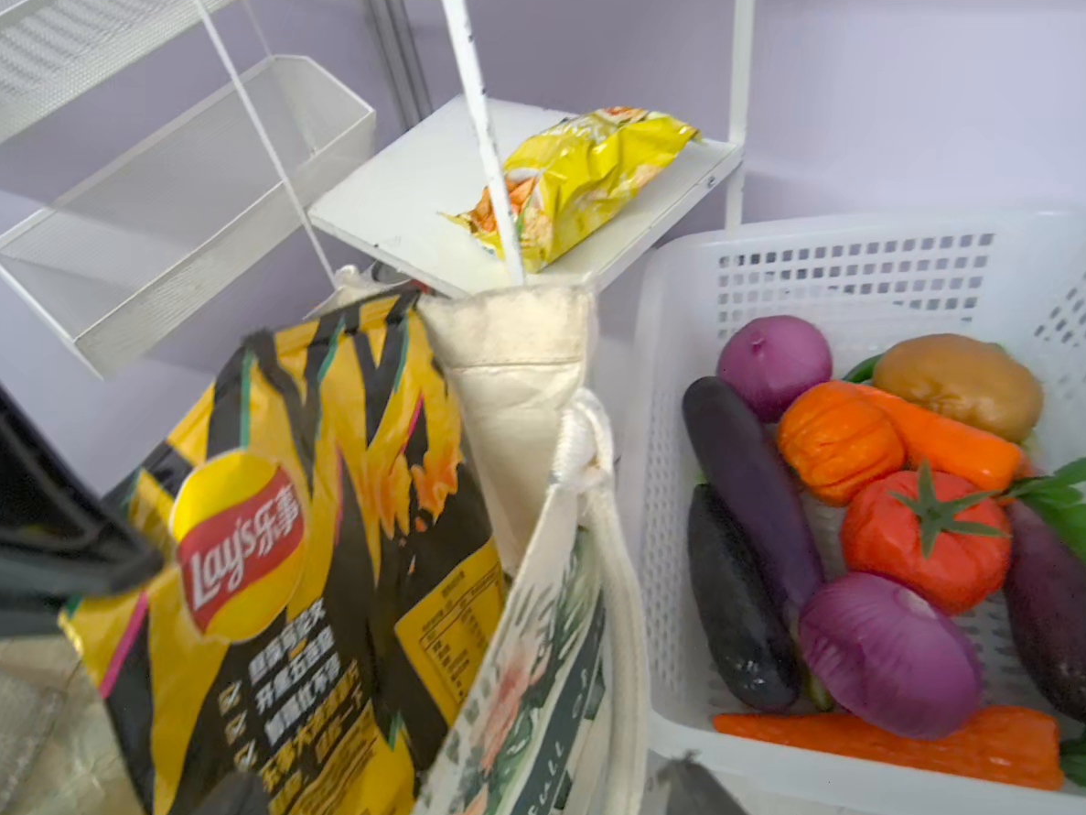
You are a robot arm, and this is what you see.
[request] Compared with panning left, does panning the camera right carry more or less chance of the eggplant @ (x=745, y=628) blocking the middle of the view?
[A] more
[B] less
[reply] A
[request] If the eggplant swapped spots with whatever lies at the centre of the frame, would the centre item head left or right?
[A] right
[B] left
[reply] A
